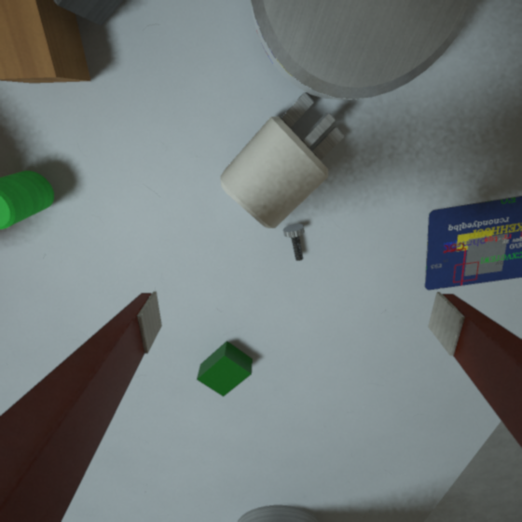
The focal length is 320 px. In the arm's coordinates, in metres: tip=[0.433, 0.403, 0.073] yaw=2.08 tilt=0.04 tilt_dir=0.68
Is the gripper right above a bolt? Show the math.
Bolt: pixel (295, 240)
Where the gripper would land: (284, 235)
Error right in the image: about 0.007 m
Error up in the image: about -0.003 m
Image right, in the arm's axes = (cos(yaw), sin(yaw)) = (cos(2.08), sin(2.08)) = (-0.487, 0.873)
Image up, in the arm's axes = (-sin(yaw), cos(yaw)) = (-0.873, -0.487)
Move = error right * image right + error up * image up = 0.007 * (-0.487, 0.873) + (-0.003) * (-0.873, -0.487) = (-0.001, 0.008) m
Goal = tip + move = (0.433, 0.403) + (-0.001, 0.008) = (0.432, 0.411) m
Length of the move = sqrt((-0.001)^2 + 0.008^2) = 0.008 m
Lined up (within 0.02 m)? 0.008 < 0.02, so yes
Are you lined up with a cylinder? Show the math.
Cylinder: pixel (23, 197)
Where the gripper would land: (284, 235)
Error right in the image: about -0.129 m
Error up in the image: about 0.027 m
Image right, in the arm's axes = (cos(yaw), sin(yaw)) = (cos(2.08), sin(2.08)) = (-0.487, 0.873)
Image up, in the arm's axes = (-sin(yaw), cos(yaw)) = (-0.873, -0.487)
Move = error right * image right + error up * image up = -0.129 * (-0.487, 0.873) + 0.027 * (-0.873, -0.487) = (0.039, -0.126) m
Goal = tip + move = (0.433, 0.403) + (0.039, -0.126) = (0.472, 0.277) m
Length of the move = sqrt(0.039^2 + (-0.126)^2) = 0.132 m
Lined up (within 0.02 m)? 0.132 >= 0.02, so no
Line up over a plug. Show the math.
Plug: pixel (280, 166)
Where the gripper would land: (284, 235)
Error right in the image: about -0.003 m
Error up in the image: about 0.043 m
Image right, in the arm's axes = (cos(yaw), sin(yaw)) = (cos(2.08), sin(2.08)) = (-0.487, 0.873)
Image up, in the arm's axes = (-sin(yaw), cos(yaw)) = (-0.873, -0.487)
Move = error right * image right + error up * image up = -0.003 * (-0.487, 0.873) + 0.043 * (-0.873, -0.487) = (-0.036, -0.024) m
Goal = tip + move = (0.433, 0.403) + (-0.036, -0.024) = (0.397, 0.379) m
Length of the move = sqrt((-0.036)^2 + (-0.024)^2) = 0.043 m
Lined up before moving (within 0.02 m)? 0.043 >= 0.02, so no
